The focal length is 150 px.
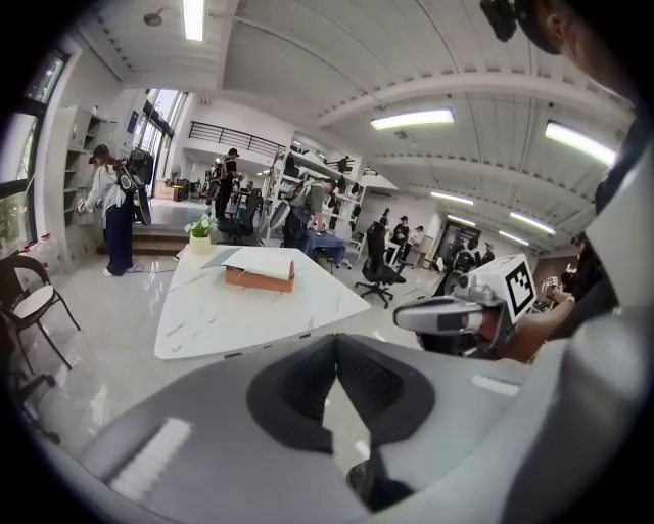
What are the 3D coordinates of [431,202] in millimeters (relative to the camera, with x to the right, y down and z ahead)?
(3556, -2033, 4642)

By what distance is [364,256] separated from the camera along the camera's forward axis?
183.97 inches

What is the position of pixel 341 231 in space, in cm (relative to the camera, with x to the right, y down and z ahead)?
(27.3, -66.1, 354.3)

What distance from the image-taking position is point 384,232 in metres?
1.832

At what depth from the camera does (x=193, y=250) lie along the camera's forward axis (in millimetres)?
583

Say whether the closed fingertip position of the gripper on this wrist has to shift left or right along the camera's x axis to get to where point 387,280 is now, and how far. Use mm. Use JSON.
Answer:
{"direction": "right", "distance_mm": 773}

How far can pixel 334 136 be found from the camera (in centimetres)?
294.6

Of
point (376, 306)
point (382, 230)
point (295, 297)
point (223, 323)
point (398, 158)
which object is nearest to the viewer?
point (223, 323)

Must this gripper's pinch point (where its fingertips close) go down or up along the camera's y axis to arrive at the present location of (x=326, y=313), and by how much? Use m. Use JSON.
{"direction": "down", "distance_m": 0.129}

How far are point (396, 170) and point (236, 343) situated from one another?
5217mm

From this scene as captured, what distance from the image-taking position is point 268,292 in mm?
525

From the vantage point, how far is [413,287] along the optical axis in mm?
3328

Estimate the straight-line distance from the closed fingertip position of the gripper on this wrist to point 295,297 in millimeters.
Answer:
466

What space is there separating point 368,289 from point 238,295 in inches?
91.88

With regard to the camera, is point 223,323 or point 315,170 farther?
point 315,170

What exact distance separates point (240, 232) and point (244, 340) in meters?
2.450

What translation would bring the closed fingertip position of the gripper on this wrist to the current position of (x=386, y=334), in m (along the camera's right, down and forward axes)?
(0.639, 0.793, 1.494)

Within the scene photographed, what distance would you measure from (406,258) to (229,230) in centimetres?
536.7

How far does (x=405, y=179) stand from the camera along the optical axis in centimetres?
448.5

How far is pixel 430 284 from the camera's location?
397.0 centimetres

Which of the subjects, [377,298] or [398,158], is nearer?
[377,298]

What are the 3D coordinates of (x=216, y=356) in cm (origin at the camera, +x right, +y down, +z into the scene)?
(-24.5, 20.8, 25.4)

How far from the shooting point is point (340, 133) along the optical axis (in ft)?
9.545

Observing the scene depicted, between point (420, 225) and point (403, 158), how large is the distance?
8.437 feet

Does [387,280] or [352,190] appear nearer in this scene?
[387,280]

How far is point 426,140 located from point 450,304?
11.192 ft

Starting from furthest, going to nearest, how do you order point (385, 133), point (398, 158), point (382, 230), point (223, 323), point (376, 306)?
1. point (398, 158)
2. point (385, 133)
3. point (376, 306)
4. point (382, 230)
5. point (223, 323)
